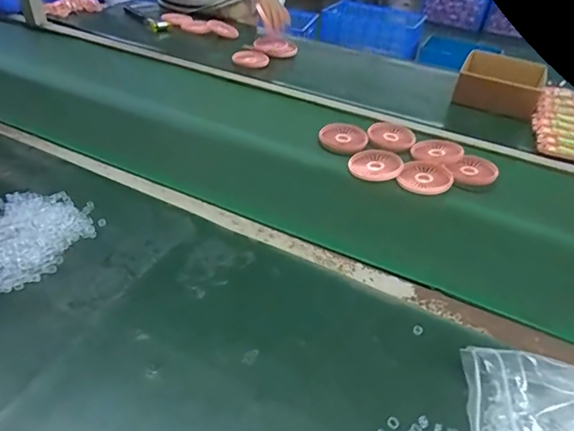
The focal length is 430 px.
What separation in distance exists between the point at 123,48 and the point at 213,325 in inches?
38.80

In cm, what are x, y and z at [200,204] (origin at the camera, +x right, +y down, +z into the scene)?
(-12.2, -1.5, 60.5)

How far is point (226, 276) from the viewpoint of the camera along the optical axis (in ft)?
1.661

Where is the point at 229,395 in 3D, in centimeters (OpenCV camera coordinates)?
(-5.4, 16.7, 39.9)

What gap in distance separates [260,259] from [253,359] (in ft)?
0.438

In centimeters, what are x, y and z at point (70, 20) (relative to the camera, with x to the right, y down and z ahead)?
(-69.5, -62.5, 138.0)

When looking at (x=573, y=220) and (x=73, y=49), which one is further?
(x=73, y=49)

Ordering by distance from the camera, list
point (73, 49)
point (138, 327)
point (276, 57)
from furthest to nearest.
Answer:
point (73, 49), point (276, 57), point (138, 327)

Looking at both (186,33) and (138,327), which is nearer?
(138,327)

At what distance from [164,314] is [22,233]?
21.7cm

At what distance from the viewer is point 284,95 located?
105.7 cm

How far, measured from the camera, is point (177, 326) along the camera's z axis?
44.7cm

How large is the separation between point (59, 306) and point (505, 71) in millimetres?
1111

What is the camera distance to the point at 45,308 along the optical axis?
457 millimetres

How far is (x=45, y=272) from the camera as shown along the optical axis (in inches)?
19.35

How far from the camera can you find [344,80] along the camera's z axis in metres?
1.063

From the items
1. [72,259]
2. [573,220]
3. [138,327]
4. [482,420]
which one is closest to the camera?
[482,420]

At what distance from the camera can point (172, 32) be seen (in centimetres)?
128.0

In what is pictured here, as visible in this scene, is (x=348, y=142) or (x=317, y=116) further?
(x=317, y=116)

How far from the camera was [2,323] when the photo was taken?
1.443ft

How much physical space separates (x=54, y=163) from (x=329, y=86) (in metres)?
0.664

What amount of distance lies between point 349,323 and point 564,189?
506mm

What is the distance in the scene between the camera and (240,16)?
1452 mm
